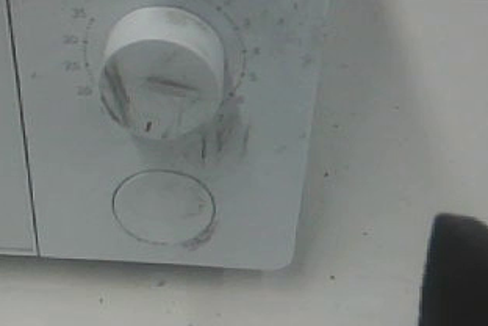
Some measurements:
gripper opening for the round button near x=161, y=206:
36 millimeters.
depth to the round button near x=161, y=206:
273 millimeters.
